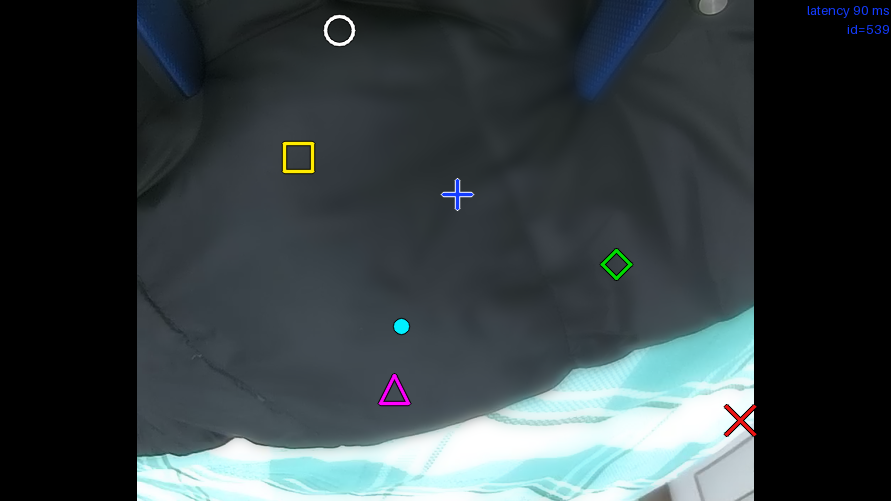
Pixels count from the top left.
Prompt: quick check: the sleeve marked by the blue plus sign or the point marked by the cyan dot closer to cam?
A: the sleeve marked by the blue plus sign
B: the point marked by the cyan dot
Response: A

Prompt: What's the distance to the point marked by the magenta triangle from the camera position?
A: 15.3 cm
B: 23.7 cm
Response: A

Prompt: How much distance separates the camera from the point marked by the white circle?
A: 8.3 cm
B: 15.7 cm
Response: A

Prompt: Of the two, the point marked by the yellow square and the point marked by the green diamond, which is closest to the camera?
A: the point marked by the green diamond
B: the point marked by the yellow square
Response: B

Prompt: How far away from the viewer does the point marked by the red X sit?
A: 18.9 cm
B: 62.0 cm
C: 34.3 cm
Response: C

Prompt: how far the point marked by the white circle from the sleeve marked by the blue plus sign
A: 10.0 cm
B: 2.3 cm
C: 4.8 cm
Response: C

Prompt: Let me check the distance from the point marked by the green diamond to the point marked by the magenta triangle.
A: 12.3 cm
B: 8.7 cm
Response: B

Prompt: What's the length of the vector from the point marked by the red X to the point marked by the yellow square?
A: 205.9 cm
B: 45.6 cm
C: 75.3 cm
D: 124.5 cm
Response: B

